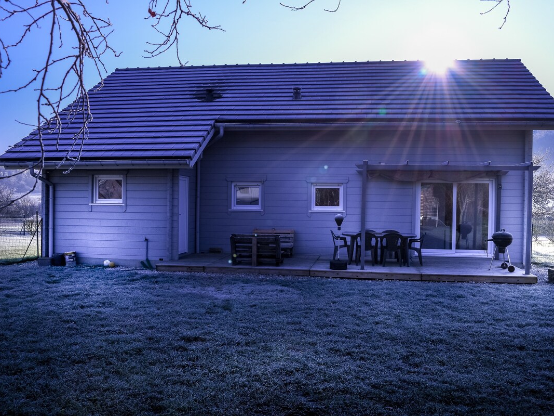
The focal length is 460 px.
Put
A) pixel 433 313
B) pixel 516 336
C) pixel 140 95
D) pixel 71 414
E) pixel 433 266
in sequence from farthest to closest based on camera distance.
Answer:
pixel 140 95 → pixel 433 266 → pixel 433 313 → pixel 516 336 → pixel 71 414

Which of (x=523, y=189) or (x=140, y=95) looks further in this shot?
(x=140, y=95)

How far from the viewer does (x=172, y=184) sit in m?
9.88

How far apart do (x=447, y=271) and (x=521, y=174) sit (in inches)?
132

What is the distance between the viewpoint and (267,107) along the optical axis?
11.2 metres

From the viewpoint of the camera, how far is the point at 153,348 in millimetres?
4566

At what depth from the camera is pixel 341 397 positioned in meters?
3.49

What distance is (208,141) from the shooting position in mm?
11028

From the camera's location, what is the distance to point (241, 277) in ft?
28.6

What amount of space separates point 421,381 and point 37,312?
4838mm

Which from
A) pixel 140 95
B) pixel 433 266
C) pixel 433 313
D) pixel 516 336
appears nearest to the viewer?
pixel 516 336

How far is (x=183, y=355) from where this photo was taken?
4347 millimetres

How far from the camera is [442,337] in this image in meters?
4.92

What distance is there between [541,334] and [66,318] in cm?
561

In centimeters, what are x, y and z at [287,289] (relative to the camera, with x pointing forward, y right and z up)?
(760, 17, -135)

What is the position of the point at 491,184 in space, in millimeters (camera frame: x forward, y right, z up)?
(10390, 4933, 543)

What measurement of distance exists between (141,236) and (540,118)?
8928 millimetres

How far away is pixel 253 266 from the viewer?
940cm

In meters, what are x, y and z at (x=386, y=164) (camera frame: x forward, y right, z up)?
(9.63, 2.31, 0.93)

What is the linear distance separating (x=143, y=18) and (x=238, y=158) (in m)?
8.19

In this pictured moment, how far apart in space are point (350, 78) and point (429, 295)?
24.1 ft

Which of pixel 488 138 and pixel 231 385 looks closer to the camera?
pixel 231 385

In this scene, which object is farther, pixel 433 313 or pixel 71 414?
pixel 433 313
